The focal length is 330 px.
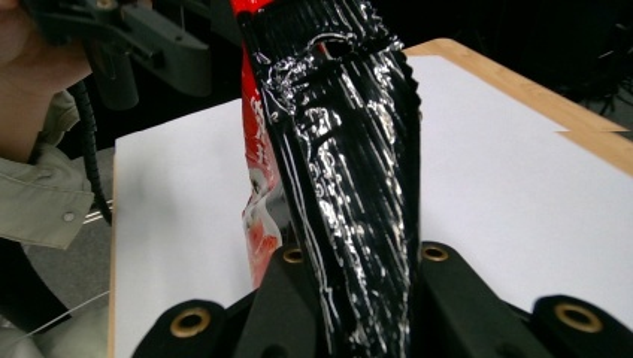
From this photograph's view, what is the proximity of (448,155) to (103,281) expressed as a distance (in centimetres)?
117.1

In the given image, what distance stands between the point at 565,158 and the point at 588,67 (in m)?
1.27

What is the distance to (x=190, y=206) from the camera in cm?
36.3

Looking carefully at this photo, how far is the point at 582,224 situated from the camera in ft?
0.97

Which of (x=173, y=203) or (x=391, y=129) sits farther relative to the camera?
(x=173, y=203)

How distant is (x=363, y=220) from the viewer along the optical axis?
66 mm

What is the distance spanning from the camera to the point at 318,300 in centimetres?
6.3

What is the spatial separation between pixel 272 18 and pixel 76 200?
0.30 meters

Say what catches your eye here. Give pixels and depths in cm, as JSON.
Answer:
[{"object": "crinkled black foil", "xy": [336, 149], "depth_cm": 7.0}]

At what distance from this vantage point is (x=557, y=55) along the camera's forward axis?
1.28m

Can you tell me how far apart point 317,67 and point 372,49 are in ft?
0.05

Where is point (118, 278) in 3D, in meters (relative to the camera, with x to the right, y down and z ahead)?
(-0.191, 0.096, 0.311)

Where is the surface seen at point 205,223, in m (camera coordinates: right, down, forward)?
(-0.118, 0.047, 0.344)

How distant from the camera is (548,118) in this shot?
1.310ft

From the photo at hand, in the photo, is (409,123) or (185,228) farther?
(185,228)

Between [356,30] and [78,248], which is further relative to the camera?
[78,248]

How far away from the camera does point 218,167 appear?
40.0 cm

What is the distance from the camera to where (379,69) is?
0.07m
